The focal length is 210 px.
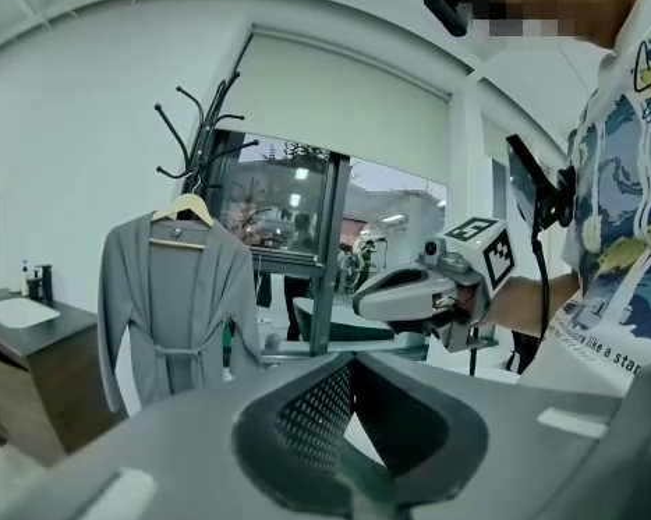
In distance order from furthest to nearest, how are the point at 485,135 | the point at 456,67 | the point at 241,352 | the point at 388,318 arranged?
1. the point at 485,135
2. the point at 456,67
3. the point at 241,352
4. the point at 388,318

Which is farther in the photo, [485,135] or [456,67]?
[485,135]

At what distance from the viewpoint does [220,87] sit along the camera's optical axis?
62.5cm

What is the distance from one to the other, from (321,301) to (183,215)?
32.31 inches

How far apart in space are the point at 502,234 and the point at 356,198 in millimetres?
1209

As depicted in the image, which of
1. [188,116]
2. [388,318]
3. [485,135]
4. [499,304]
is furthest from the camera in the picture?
[485,135]

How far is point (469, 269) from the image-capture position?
0.645 feet

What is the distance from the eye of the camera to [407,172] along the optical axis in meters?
1.217

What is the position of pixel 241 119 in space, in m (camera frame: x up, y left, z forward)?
(0.606, 0.380, 0.798)

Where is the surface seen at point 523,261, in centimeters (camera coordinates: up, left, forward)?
(-3.0, -187.4, 149.9)

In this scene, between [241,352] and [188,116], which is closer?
[241,352]

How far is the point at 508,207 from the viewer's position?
165.8 centimetres

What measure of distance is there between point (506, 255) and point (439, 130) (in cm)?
158.6

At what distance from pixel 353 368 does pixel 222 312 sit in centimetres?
64.9

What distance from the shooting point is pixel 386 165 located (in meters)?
1.186

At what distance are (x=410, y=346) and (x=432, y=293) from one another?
164.0 cm

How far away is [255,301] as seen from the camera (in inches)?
27.96

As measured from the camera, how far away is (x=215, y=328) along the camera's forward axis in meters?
0.633

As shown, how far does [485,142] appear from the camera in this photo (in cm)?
132.1

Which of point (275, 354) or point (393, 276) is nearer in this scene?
point (393, 276)

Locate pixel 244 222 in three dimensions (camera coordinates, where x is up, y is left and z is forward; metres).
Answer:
(0.214, 0.469, 1.187)

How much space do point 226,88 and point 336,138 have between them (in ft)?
2.285

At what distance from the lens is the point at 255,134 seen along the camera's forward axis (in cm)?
104.6
